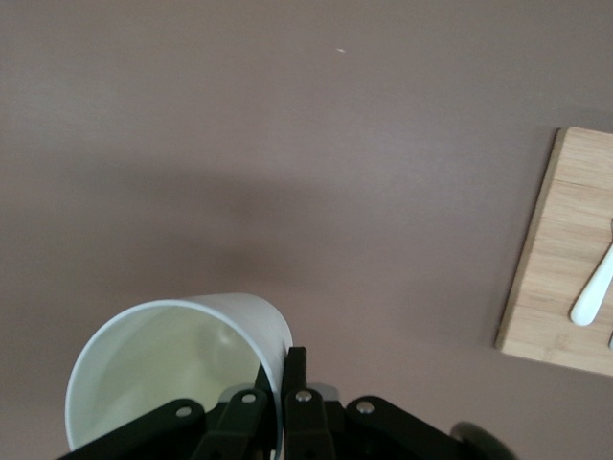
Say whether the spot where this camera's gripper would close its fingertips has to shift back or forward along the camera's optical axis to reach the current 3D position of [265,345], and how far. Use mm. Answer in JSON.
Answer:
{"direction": "back", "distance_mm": 30}

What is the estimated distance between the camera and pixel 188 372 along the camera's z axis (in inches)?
7.41

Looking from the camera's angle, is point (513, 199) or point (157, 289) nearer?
point (513, 199)

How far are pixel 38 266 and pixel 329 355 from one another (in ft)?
1.105

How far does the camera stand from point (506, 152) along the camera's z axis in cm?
36.6

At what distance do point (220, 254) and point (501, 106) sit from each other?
320 millimetres

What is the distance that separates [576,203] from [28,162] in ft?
1.844

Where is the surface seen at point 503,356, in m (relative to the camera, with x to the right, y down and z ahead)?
(0.210, 0.134, 0.397)

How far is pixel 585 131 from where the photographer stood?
1.135 feet

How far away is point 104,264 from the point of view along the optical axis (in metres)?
0.403

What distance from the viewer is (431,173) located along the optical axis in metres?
0.373

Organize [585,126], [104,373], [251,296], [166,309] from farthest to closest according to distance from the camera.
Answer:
[585,126], [251,296], [166,309], [104,373]

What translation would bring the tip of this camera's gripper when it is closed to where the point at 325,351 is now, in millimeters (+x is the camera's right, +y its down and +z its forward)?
(29, 71, 241)

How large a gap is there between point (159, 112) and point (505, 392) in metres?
0.474

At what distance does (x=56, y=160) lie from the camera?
39.0cm

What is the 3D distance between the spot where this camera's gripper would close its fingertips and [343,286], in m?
0.235

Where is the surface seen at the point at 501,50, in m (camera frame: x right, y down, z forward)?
(0.185, -0.174, 0.353)

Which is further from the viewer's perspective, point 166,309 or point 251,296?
point 251,296

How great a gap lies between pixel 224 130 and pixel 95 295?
0.233 metres

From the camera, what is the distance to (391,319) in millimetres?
397

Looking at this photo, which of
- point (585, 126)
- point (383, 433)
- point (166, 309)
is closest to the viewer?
point (383, 433)

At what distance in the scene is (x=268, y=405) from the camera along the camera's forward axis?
0.388 feet

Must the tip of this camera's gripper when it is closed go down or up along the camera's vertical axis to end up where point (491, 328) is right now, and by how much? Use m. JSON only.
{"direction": "down", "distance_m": 0.043}

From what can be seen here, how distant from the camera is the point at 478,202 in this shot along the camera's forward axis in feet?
1.229

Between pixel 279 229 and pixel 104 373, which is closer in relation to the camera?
pixel 104 373

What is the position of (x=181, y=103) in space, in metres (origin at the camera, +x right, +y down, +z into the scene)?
(-0.129, -0.131, 0.375)

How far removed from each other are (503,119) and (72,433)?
0.403 m
